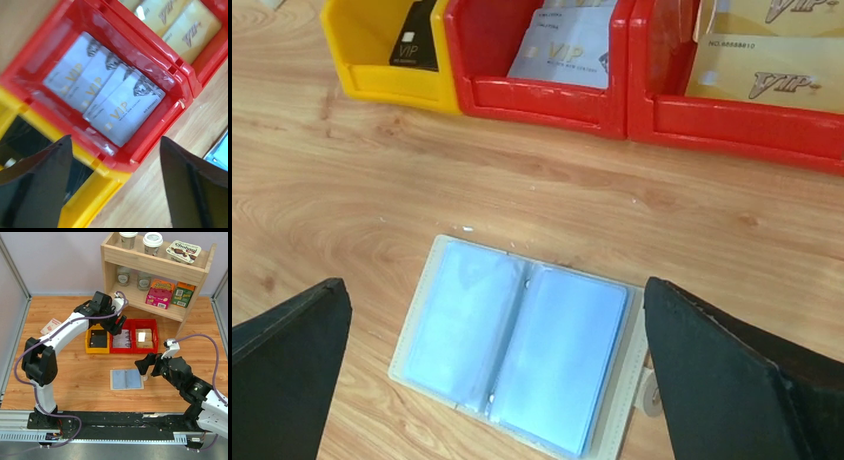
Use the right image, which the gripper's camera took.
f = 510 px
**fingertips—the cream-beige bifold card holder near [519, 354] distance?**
16.3 centimeters

